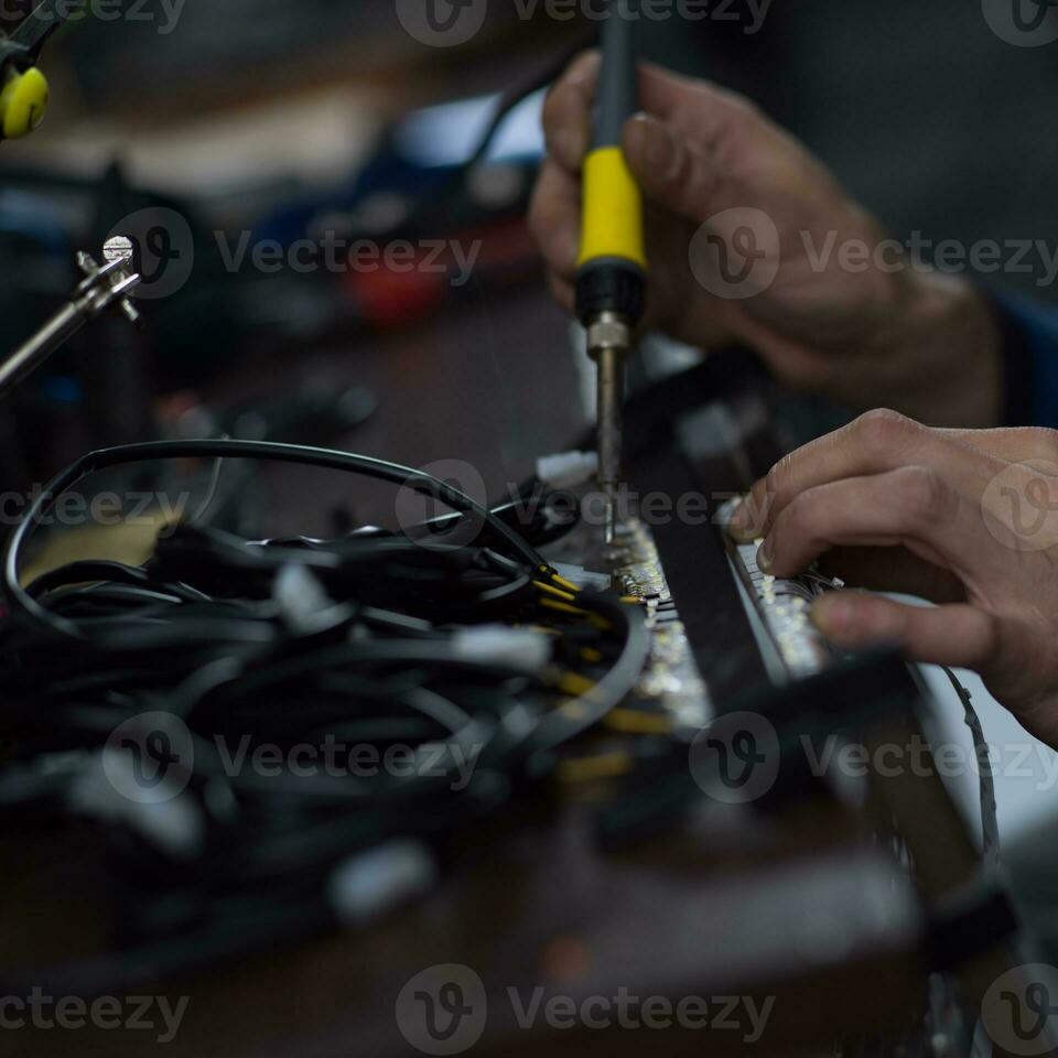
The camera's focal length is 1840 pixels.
true width of the white wire connector at pixel (x=380, y=881) ... 2.2 cm
the white wire connector at pixel (x=380, y=881) z distance from camera ... 63.9 cm
